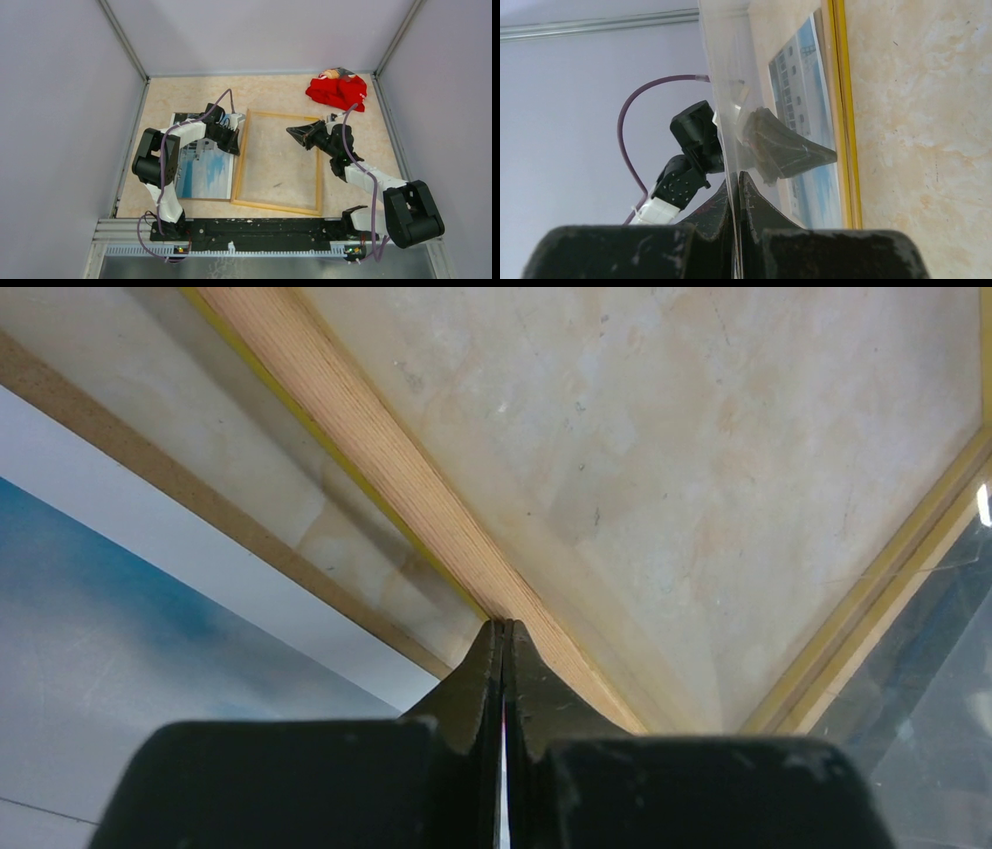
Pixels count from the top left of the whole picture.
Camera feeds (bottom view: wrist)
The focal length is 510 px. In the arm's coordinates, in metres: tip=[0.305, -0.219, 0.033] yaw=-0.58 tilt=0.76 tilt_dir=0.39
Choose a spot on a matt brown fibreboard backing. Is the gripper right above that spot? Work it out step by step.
Matt brown fibreboard backing: pixel (175, 480)
Going straight down, the gripper lands at: (476, 613)
Offset right in the image ≈ -0.077 m
Offset up in the image ≈ 0.046 m
Image right, in the arm's axes = (cos(yaw), sin(yaw)) = (cos(-0.58), sin(-0.58)) = (0.836, -0.548)
Image up, in the arm's axes = (-sin(yaw), cos(yaw)) = (0.548, 0.836)
Move = offset right · image right + offset up · image up = -0.077 · (0.836, -0.548) + 0.046 · (0.548, 0.836) = (-0.039, 0.081) m
New position = tip + move = (0.305, -0.219) + (-0.039, 0.081) = (0.266, -0.138) m
Length of the move = √((-0.039)² + 0.081²) = 0.090 m
Lined up (within 0.02 m)? 0.090 ≥ 0.02, so no
